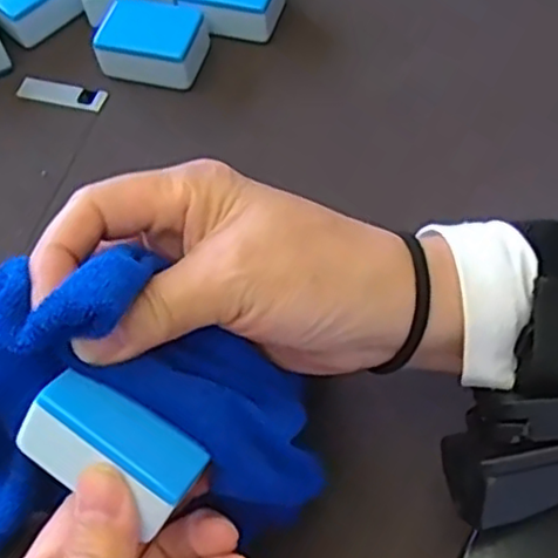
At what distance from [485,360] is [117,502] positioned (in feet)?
0.42

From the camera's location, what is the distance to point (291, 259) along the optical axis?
0.808 ft

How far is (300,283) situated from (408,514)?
12.1 cm

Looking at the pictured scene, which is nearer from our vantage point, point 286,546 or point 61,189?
point 286,546

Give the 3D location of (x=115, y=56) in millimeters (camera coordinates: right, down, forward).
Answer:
(-87, -119, 417)

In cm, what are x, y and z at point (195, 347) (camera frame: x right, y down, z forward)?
(-2.8, 2.3, 26.3)

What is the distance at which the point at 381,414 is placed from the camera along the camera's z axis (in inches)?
12.81

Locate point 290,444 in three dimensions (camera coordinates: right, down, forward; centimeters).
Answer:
(0.4, 5.5, 26.0)

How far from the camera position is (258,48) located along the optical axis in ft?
1.43

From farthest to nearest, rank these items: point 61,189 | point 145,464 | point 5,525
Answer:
point 61,189 → point 5,525 → point 145,464

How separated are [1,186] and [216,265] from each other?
8.01 inches

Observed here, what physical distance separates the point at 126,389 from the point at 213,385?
0.097 ft

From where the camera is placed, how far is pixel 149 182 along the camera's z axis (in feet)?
0.83

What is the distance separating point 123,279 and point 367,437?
0.454 feet

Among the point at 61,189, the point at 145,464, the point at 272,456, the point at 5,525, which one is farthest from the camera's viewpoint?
the point at 61,189

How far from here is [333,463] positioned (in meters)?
0.32

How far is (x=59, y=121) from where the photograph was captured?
42.2 centimetres

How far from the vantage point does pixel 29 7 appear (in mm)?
437

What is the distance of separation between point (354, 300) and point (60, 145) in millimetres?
230

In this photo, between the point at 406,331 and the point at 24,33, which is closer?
the point at 406,331

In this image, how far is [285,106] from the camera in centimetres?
42.1

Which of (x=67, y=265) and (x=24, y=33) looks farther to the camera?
(x=24, y=33)

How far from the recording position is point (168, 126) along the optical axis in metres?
0.42
